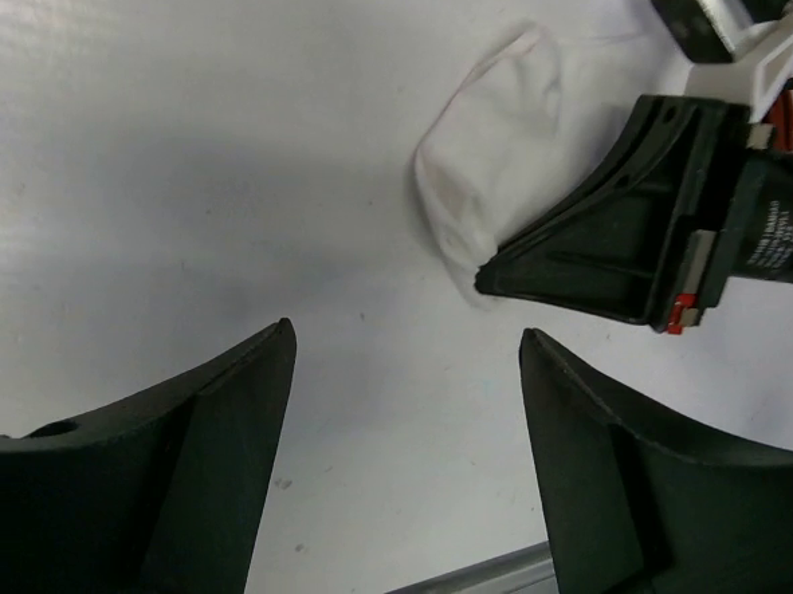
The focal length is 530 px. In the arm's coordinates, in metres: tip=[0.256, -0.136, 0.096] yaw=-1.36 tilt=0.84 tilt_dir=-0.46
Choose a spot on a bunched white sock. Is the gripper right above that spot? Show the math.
Bunched white sock: pixel (490, 152)
Going straight down, the gripper lands at: (299, 275)
Error right in the image ~ 0.094 m
Error up in the image ~ 0.049 m
Image right, in the arm's axes = (cos(yaw), sin(yaw)) = (cos(-1.36), sin(-1.36)) = (0.209, -0.978)
Image up, in the arm's axes = (-sin(yaw), cos(yaw)) = (0.978, 0.209)
Move = error right * image right + error up * image up = 0.094 * (0.209, -0.978) + 0.049 * (0.978, 0.209) = (0.068, -0.082) m
Target = tip + move = (0.256, -0.136) + (0.068, -0.082) = (0.324, -0.218) m
Length of the move = sqrt(0.068**2 + (-0.082)**2) = 0.107 m
Lined up (within 0.02 m)? 0.107 >= 0.02, so no
